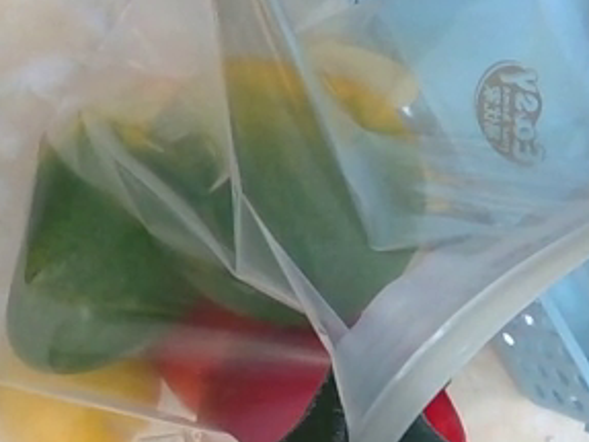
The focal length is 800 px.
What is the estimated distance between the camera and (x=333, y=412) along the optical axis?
0.117 m

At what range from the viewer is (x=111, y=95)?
0.326 m

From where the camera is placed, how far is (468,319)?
0.107m

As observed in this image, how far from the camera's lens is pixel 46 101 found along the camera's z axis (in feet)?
1.088

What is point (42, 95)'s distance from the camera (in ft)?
1.086

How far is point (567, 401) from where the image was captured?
1.118 feet

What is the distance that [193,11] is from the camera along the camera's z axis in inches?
12.94

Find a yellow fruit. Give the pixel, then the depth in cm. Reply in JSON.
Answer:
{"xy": [66, 430], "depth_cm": 31.6}

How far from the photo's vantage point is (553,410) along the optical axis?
14.43 inches
